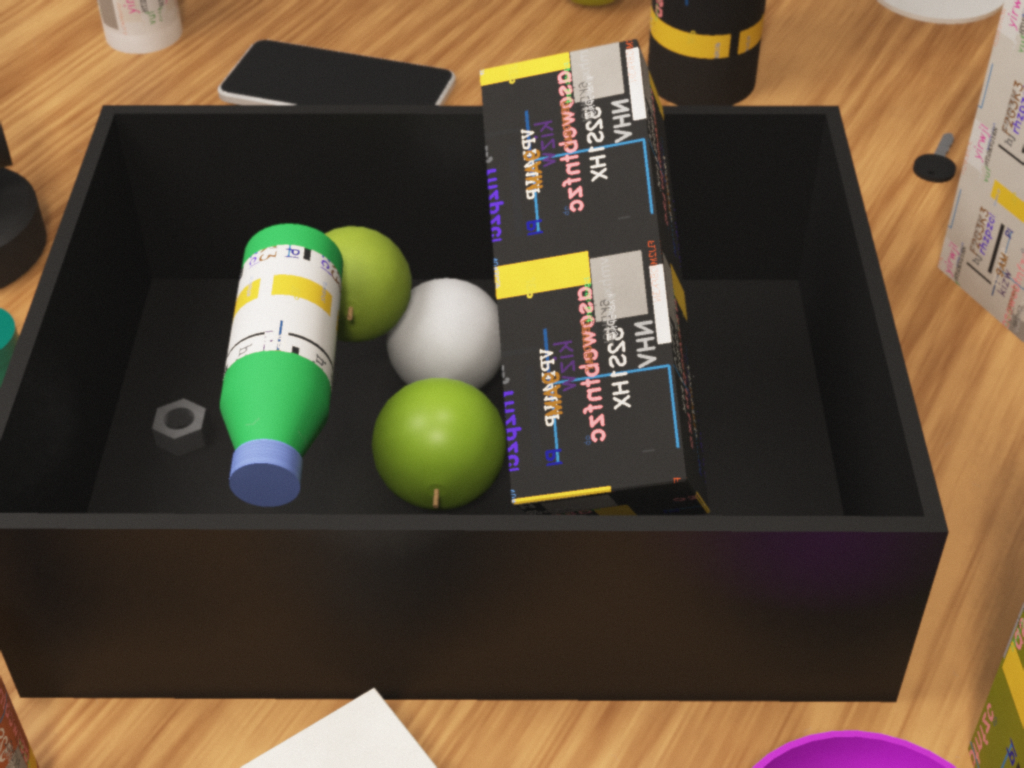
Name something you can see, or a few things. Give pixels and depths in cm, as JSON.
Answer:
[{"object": "bottle", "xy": [280, 359], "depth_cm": 65.5}, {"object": "key", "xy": [936, 163], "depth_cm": 96.8}]

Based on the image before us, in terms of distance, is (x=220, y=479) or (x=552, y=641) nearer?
(x=552, y=641)

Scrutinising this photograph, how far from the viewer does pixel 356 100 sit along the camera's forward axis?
1015mm

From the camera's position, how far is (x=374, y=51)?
1.074m

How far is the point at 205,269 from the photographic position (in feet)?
2.906

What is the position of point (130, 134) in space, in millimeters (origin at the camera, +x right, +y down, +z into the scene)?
(-209, -137, 819)

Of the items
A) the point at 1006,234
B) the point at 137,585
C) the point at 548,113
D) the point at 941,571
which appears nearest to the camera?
the point at 137,585

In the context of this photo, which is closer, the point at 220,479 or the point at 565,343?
the point at 565,343

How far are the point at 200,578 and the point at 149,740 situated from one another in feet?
0.317

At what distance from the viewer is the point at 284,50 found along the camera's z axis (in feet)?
3.479

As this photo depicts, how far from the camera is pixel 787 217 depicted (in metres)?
0.854

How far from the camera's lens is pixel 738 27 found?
0.979m

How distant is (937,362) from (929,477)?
0.238 meters

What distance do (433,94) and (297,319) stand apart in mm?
387

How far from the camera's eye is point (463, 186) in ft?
2.760

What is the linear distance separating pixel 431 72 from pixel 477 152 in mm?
235

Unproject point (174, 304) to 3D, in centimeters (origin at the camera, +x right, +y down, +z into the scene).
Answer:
(-19.7, -4.6, 87.4)

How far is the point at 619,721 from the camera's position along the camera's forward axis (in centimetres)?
67.4
